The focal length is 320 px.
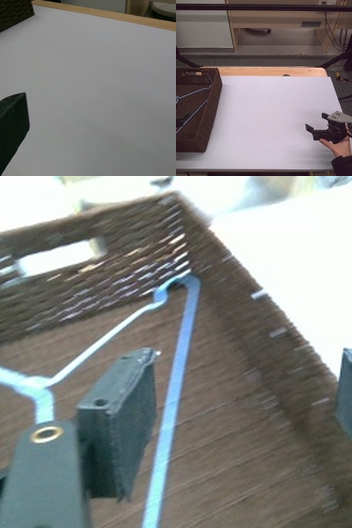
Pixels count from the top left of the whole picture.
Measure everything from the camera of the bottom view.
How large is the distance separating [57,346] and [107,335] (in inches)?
2.16

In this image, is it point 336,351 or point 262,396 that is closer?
point 262,396

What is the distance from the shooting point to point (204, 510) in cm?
23.6

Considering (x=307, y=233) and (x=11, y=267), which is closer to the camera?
(x=11, y=267)

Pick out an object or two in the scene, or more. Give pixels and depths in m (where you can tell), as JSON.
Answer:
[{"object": "hanger", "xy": [173, 389]}, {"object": "basket wall", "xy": [282, 352], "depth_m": 0.224}]

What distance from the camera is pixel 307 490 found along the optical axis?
23.0cm

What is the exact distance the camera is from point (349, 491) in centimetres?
19.8

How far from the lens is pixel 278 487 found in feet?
0.774

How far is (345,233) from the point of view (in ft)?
1.471

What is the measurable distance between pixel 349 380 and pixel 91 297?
33.2cm

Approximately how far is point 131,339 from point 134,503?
0.173m

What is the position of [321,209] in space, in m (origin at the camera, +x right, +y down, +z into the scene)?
(0.245, -0.240, 0.506)

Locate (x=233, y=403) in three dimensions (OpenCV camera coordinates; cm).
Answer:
(5.4, 4.8, 28.9)

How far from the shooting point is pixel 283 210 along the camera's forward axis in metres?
0.521

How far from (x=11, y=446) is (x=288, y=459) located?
23.9cm

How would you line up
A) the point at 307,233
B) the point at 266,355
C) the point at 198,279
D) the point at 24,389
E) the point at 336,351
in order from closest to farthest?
1. the point at 266,355
2. the point at 336,351
3. the point at 24,389
4. the point at 198,279
5. the point at 307,233

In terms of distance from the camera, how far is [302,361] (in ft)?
0.646

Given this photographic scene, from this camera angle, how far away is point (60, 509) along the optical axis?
0.050m
